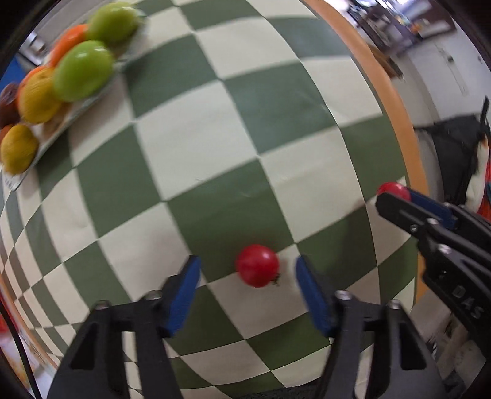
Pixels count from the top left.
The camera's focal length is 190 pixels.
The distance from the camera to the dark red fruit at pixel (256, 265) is 0.128 m.
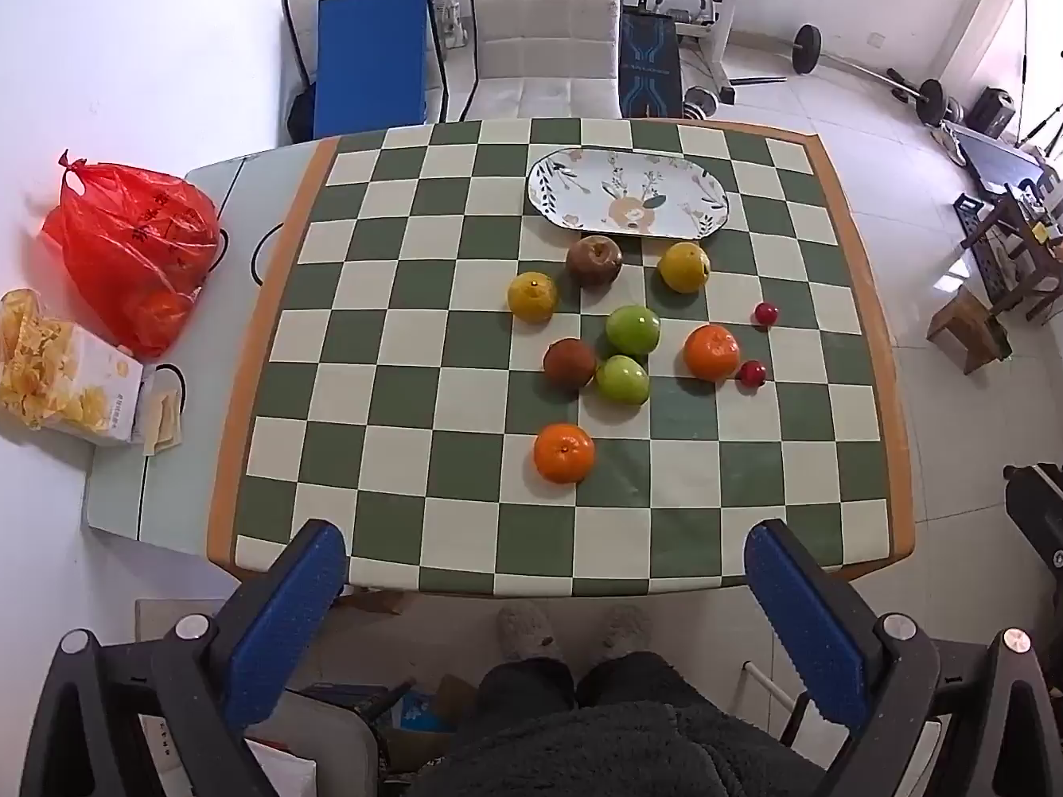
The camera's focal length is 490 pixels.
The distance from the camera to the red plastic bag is 0.479 m.
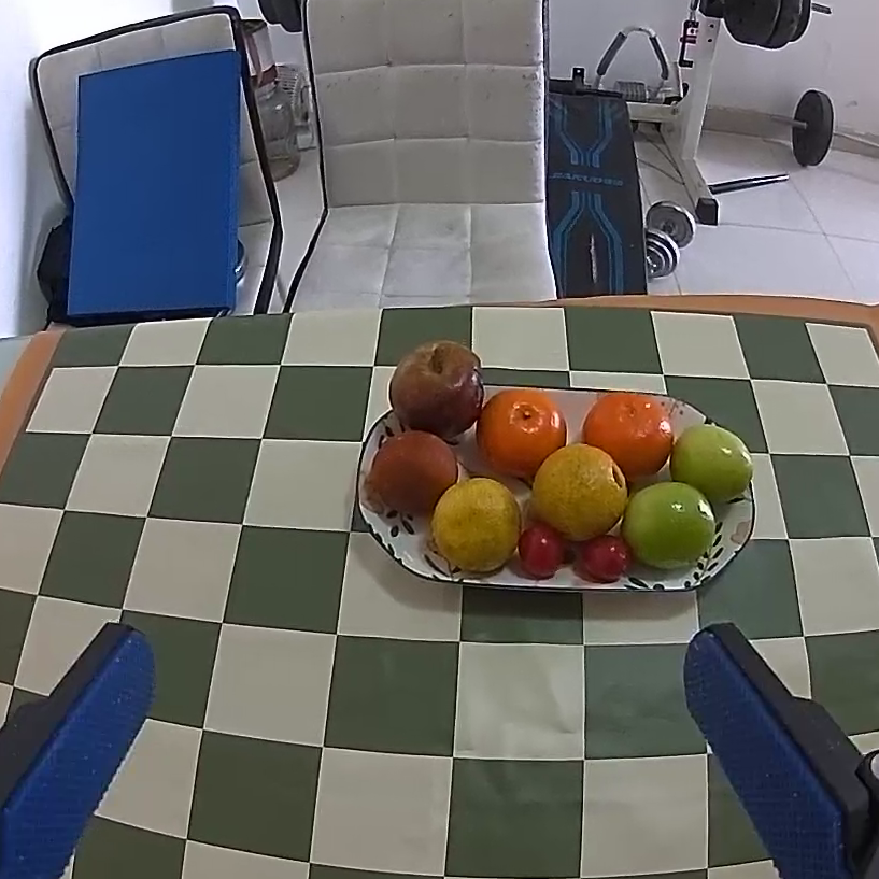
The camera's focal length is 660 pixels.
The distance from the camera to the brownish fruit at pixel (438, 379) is 0.434 m.
